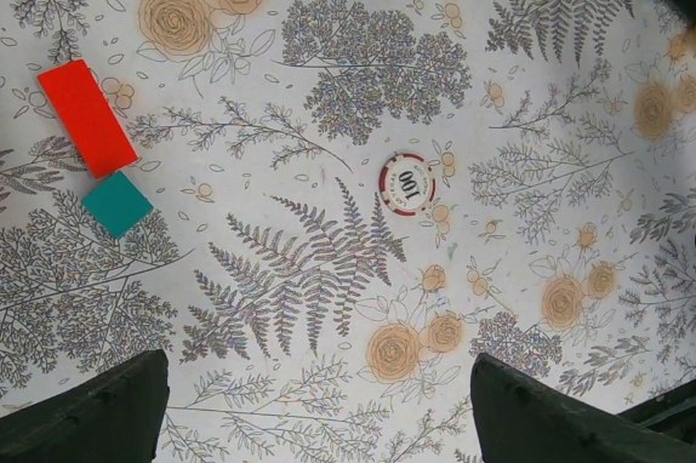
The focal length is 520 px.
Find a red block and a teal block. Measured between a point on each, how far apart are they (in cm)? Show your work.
Red block: pixel (103, 146), depth ≈ 26.3 cm
Teal block: pixel (114, 203), depth ≈ 26.0 cm
Difference in the image plane ≈ 3.0 cm
Depth difference = 26.3 - 26.0 = 0.3 cm
Total distance = √(difference in the image plane² + depth difference²) = √(3.0² + 0.3²) = 3.0 cm
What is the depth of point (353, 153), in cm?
32.7
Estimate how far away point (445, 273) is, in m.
0.36
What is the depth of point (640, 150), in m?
0.41
